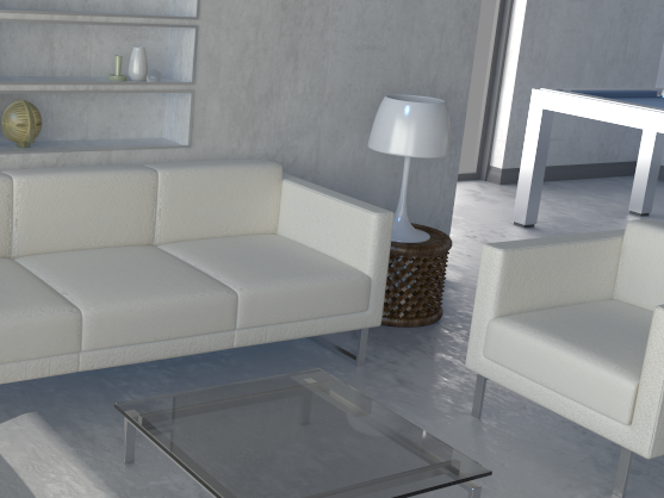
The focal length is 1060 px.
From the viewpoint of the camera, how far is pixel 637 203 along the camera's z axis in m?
7.14

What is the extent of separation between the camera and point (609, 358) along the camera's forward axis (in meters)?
3.21

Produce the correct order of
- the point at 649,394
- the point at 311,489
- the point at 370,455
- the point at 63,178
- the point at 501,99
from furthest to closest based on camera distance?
the point at 501,99 > the point at 63,178 > the point at 649,394 > the point at 370,455 > the point at 311,489

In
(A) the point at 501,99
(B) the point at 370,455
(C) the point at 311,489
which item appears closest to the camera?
(C) the point at 311,489

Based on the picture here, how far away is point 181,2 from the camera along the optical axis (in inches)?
164

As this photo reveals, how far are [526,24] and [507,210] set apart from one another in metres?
1.44

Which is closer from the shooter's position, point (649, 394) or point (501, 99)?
point (649, 394)

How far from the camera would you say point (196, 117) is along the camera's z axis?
4217mm

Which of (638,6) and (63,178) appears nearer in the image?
(63,178)

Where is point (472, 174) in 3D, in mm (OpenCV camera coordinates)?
(1014, -540, 7826)

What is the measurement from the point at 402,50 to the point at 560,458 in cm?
210

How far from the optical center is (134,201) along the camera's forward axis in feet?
12.7

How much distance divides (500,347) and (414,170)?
1680 millimetres

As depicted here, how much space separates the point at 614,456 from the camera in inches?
136

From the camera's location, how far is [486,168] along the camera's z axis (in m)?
7.83

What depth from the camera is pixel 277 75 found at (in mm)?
4401

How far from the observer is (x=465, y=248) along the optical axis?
19.3ft

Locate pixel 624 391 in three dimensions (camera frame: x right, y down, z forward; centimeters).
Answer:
(83, 41, 311)

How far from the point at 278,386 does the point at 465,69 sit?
2336 millimetres

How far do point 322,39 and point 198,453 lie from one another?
7.48ft

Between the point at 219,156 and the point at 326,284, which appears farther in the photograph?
the point at 219,156

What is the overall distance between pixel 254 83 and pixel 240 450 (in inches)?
78.3

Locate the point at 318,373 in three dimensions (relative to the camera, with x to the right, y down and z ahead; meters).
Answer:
(-0.04, 0.40, 3.36)
